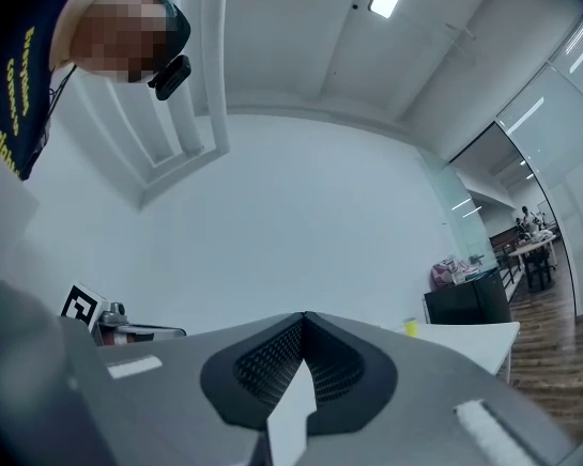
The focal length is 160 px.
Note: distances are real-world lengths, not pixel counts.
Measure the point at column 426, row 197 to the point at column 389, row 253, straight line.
83.8 centimeters
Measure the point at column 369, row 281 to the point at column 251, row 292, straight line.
62.5 centimeters
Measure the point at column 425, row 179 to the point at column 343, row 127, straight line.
98.9 centimeters
